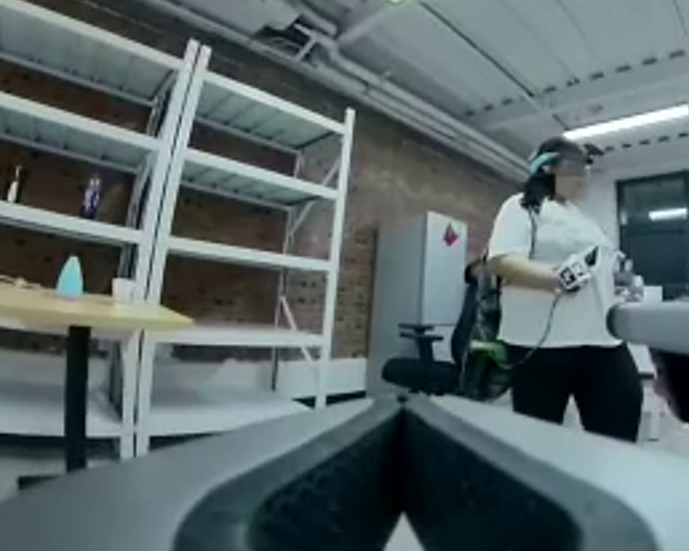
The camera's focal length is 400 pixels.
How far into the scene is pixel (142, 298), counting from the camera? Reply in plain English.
Roughly 1.71m.
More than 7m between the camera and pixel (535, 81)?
no
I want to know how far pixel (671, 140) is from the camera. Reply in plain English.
3.61m.
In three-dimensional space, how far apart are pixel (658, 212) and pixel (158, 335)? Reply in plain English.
Best guess: 5.10m.
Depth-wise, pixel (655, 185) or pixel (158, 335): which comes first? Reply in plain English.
Pretty sure it's pixel (158, 335).
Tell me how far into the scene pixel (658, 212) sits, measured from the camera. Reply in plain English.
3.91m or so.
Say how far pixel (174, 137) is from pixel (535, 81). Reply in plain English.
Just about 2.97m.
